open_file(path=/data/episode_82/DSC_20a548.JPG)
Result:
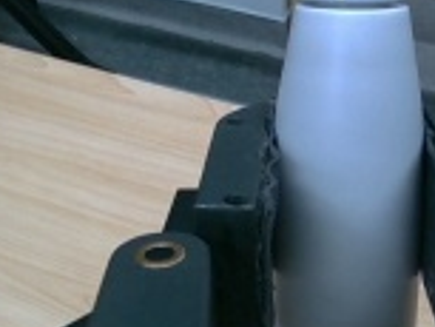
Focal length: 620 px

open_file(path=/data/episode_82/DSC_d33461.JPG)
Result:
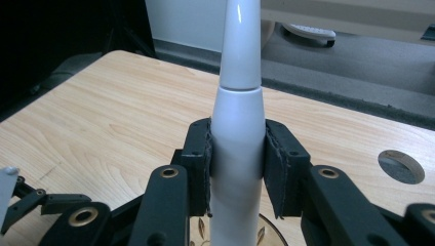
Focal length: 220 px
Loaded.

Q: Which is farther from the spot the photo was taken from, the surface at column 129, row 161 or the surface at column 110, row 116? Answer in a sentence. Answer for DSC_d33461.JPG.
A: Out of the surface at column 129, row 161 and the surface at column 110, row 116, the one further from the camera is the surface at column 110, row 116.
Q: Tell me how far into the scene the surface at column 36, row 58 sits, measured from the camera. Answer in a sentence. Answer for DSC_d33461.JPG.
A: The range from the camera to the surface at column 36, row 58 is 121.3 centimeters.
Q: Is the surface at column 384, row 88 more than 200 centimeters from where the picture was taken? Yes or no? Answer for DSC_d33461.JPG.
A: no
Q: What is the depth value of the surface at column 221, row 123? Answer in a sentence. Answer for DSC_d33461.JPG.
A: The surface at column 221, row 123 has a depth from the camera of 8.7 centimeters.
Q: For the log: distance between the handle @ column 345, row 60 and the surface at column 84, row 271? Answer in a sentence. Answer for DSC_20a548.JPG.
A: From the handle @ column 345, row 60 to the surface at column 84, row 271 it is 31.5 centimeters.
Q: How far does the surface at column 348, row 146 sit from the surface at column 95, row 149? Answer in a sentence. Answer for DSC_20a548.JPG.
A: A string stretched from the surface at column 95, row 149 to the surface at column 348, row 146 would measure 37.5 centimeters.
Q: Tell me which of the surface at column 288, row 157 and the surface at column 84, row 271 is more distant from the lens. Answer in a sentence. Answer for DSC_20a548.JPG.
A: Between the surface at column 288, row 157 and the surface at column 84, row 271, the object deeper in the scene is the surface at column 84, row 271.
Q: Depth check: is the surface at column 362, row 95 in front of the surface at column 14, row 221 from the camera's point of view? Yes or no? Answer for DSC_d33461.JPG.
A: no
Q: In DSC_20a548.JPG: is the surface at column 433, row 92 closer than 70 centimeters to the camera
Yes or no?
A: no
